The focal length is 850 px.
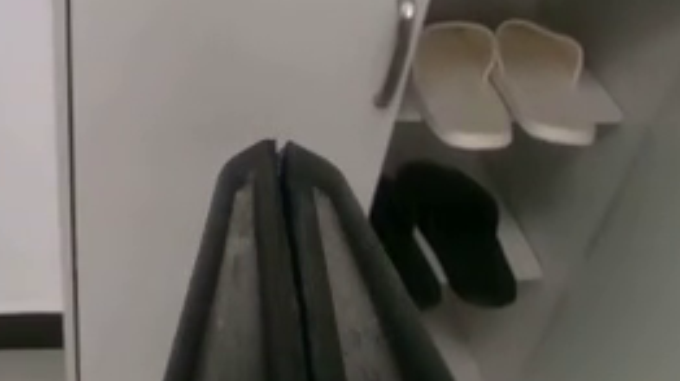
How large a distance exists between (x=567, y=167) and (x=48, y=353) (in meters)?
0.618

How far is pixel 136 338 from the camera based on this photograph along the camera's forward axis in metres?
0.654

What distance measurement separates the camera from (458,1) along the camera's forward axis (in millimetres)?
820

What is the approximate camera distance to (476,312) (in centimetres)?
95.8

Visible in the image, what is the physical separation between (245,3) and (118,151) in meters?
0.125

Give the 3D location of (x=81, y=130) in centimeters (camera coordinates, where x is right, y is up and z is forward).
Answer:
(-15.8, 3.7, 50.5)

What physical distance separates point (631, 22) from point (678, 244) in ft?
0.579

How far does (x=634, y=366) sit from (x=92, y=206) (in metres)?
0.456

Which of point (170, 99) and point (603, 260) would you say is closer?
point (170, 99)

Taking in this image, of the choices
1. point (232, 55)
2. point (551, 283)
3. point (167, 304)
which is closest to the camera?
point (232, 55)

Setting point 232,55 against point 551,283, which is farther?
point 551,283

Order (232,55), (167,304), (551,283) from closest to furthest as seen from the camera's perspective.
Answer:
(232,55) → (167,304) → (551,283)

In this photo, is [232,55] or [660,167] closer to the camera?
[232,55]

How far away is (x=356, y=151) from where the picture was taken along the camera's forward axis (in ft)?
1.905

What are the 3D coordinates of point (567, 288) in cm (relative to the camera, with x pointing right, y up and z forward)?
(19.6, -8.8, 79.2)

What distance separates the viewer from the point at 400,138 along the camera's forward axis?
0.899 meters

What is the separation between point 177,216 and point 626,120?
1.203ft

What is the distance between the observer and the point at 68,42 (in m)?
0.463

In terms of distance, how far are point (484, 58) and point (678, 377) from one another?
28.3 cm

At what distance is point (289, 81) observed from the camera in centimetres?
52.6

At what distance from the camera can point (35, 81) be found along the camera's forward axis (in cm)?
76.5

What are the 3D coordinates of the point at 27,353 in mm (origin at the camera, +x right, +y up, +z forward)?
(-377, -197, 980)

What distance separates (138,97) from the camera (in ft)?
1.647
